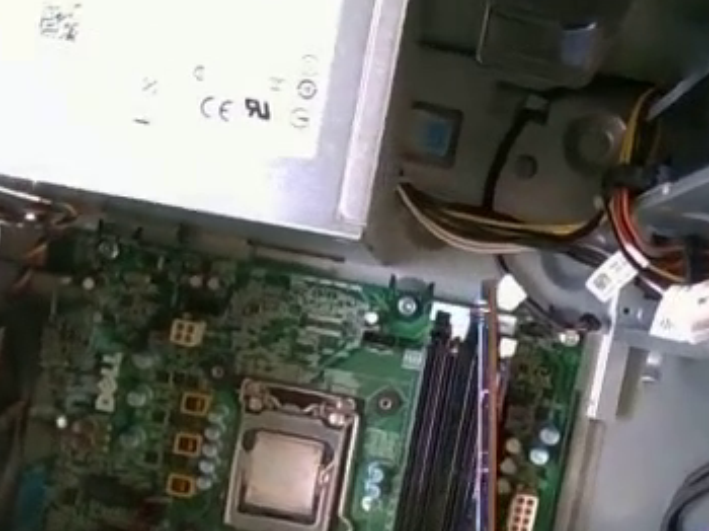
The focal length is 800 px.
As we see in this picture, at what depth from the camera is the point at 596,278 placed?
321 mm

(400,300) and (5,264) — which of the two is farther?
(400,300)

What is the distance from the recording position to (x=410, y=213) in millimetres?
363

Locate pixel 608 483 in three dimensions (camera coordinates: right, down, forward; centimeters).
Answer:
(11.8, 10.1, 35.6)

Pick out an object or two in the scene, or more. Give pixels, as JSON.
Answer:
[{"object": "ram", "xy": [485, 444]}]

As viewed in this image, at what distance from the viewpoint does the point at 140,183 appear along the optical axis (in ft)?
0.706

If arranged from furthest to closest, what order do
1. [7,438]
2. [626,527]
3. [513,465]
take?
[626,527] → [513,465] → [7,438]

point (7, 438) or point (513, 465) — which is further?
point (513, 465)

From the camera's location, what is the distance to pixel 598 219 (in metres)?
0.334

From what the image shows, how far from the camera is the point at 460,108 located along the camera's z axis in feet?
1.191

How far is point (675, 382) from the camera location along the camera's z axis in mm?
356

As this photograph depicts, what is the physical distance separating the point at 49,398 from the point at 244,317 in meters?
0.094

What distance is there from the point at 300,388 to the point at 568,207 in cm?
14.3

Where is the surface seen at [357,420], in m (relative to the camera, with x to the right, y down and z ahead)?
(0.001, 0.068, 0.347)

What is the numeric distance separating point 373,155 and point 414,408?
16.6cm

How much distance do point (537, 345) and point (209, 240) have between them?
152mm

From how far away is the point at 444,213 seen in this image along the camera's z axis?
34.4 centimetres

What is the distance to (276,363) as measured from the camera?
35.4 centimetres
